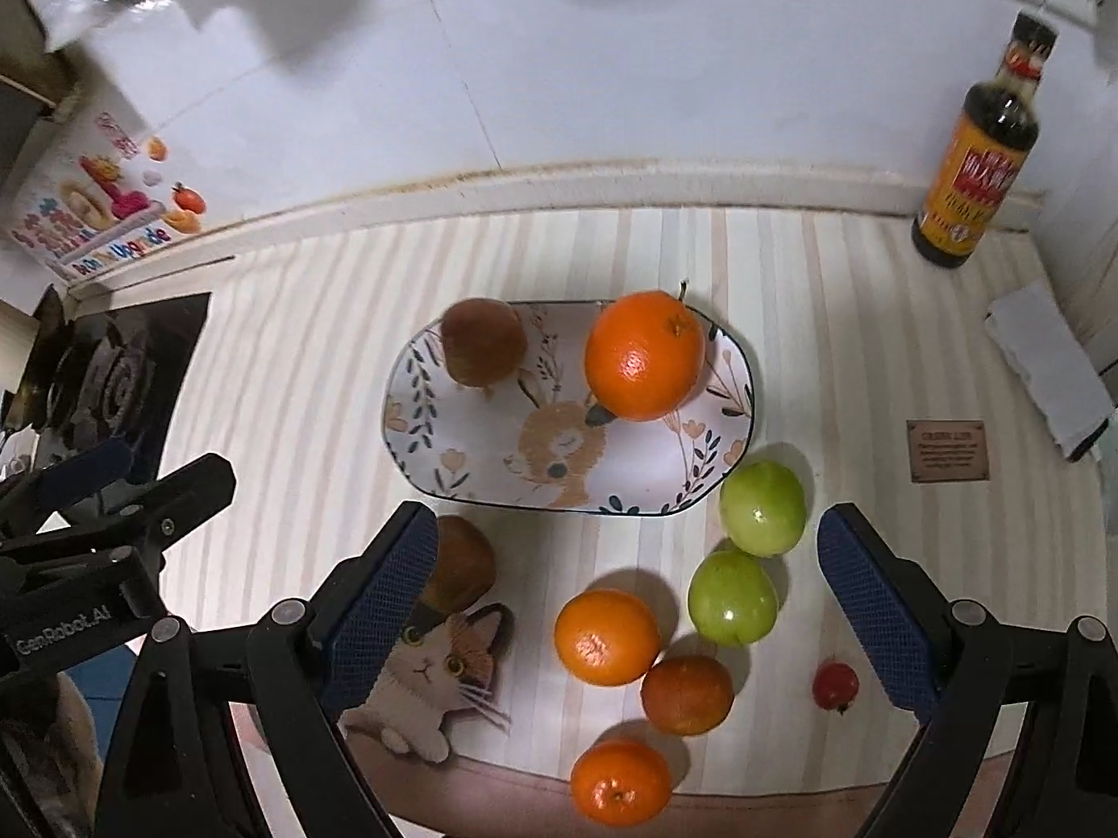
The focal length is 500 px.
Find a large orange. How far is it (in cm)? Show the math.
Location: (644, 356)
Edge pixels: (645, 292), (645, 421)
Span in the image = 421 − 292 = 129 px
Actual span ≈ 8.2 cm
Depth = focal length × actual span / span in the image = 500 × 8.2 / 129 = 31.8 cm
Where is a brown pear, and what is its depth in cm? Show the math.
Location: (483, 342)
Edge pixels: (477, 297), (491, 386)
Span in the image = √((491 − 477)² + (386 − 297)²) = 90 px
Actual span ≈ 6.5 cm
Depth = focal length × actual span / span in the image = 500 × 6.5 / 90 = 36.1 cm
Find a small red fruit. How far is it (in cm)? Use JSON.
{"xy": [836, 686], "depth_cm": 24.8}
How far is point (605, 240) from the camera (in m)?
0.436
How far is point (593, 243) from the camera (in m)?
0.436
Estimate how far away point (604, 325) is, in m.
0.315
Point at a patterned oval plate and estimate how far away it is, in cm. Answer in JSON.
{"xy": [485, 467], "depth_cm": 35.1}
